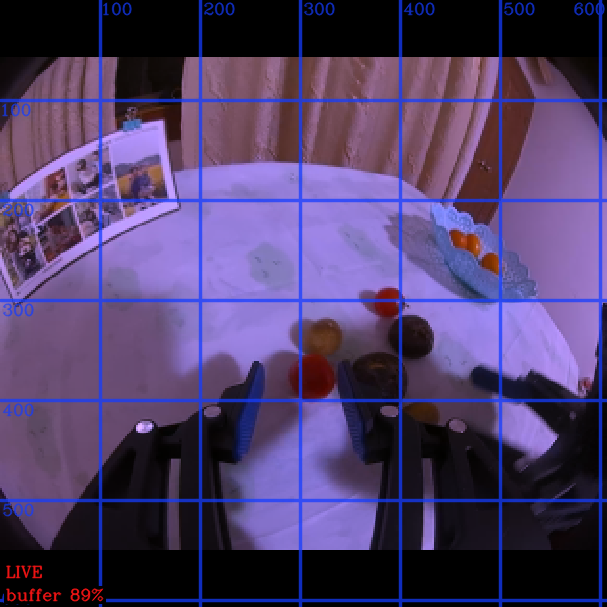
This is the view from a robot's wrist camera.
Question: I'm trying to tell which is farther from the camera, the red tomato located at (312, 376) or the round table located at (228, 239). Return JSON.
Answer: {"estimate": "round table"}

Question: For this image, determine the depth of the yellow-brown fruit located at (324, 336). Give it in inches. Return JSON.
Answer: {"estimate_in": 6.1}

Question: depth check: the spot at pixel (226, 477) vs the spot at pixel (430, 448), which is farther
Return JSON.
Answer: {"estimate": "spot at pixel (226, 477)"}

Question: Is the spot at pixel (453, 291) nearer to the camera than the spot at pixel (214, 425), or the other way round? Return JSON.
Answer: {"estimate": "spot at pixel (214, 425)"}

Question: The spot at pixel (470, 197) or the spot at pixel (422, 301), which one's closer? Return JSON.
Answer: {"estimate": "spot at pixel (422, 301)"}

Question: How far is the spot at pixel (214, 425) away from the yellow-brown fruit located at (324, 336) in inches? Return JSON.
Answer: {"estimate_in": 3.9}

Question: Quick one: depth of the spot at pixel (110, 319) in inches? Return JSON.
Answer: {"estimate_in": 5.9}

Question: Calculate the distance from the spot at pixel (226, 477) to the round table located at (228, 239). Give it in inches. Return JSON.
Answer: {"estimate_in": 8.8}

